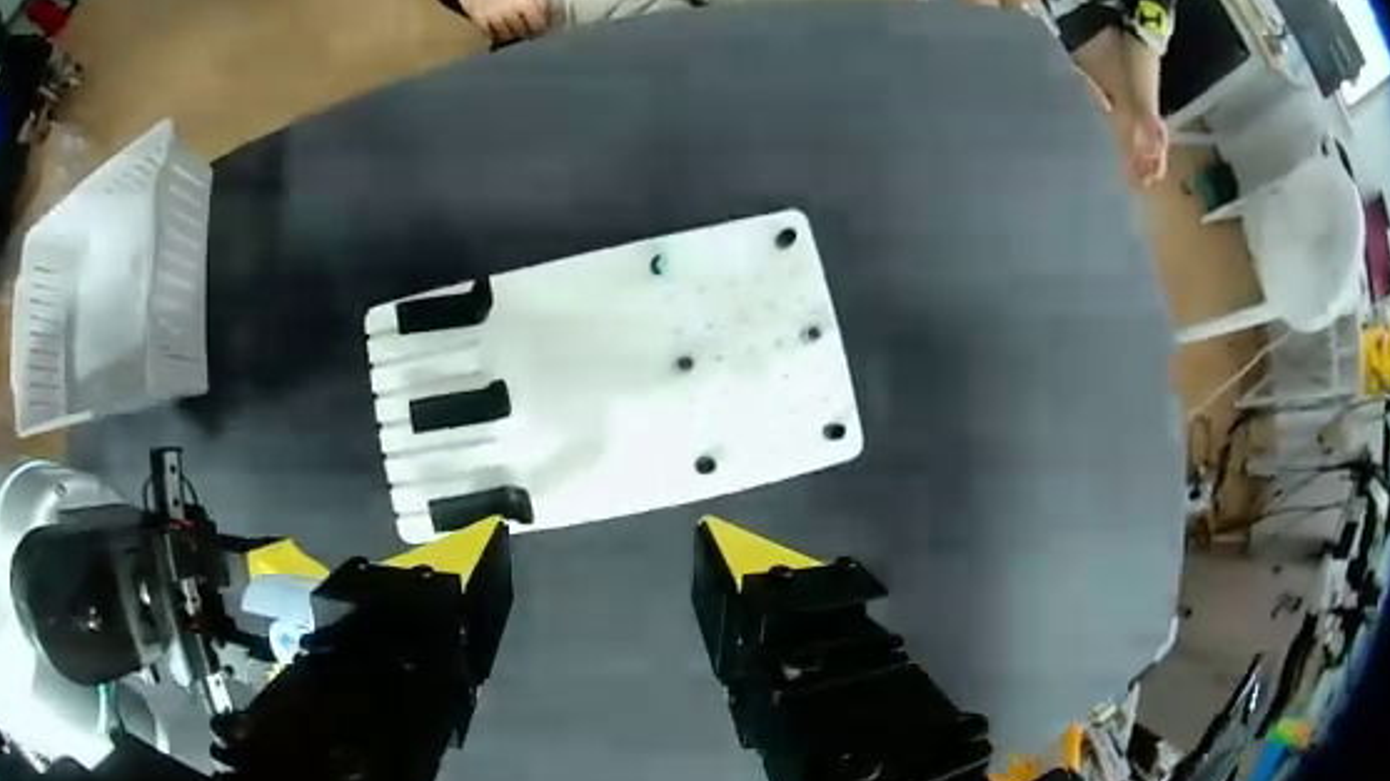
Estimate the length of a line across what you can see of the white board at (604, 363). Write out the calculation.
Actual size ≈ 15.9 cm
Edges: (581, 257), (637, 513)
Size in the image = √((637 - 581)² + (513 - 257)²) = 262 px
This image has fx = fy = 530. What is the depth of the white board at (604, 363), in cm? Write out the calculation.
Distance = focal length × actual size / size in the image = 530 × 15.9 / 262 = 32.2 cm
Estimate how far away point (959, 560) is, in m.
0.28
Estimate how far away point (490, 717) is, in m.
0.29
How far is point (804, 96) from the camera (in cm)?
33.9
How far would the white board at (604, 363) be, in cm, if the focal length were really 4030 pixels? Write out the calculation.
Distance = focal length × actual size / size in the image = 4030 × 15.9 / 262 = 244.6 cm
